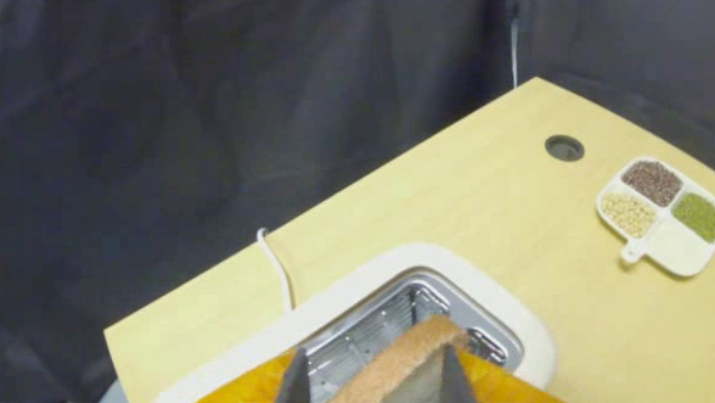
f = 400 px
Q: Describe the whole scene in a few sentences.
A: A gripper with orange parts holds what looks like a slice of bread over a white appliance with a metal-lined opening, which resembles a toaster. It sits on a light wooden table, with a white divided tray of beans or grains off to the right. Dark fabric hangs behind the table.
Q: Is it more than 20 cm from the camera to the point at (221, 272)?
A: yes
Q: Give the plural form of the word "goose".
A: Geese
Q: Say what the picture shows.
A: A gripper holds a bread-like slice above a white appliance on a light wooden table, near a divided tray of beans or grains.
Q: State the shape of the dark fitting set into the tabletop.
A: Round
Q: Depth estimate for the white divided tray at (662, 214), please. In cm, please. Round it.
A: about 34 cm
